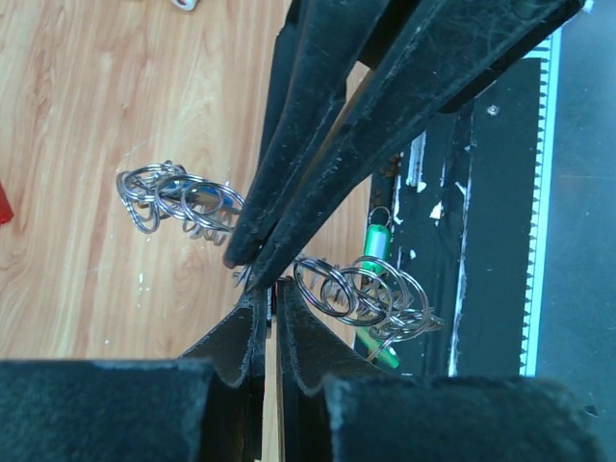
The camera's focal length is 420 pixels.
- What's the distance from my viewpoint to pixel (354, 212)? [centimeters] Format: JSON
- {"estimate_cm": 39.1}
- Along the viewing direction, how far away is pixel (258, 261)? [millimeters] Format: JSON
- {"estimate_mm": 99}
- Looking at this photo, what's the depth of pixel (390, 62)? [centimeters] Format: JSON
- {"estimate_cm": 7.8}
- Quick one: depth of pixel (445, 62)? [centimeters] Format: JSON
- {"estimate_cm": 7.6}
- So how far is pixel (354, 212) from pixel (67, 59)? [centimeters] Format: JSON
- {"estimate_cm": 35.8}
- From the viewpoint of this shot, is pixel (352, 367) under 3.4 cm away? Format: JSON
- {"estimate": false}
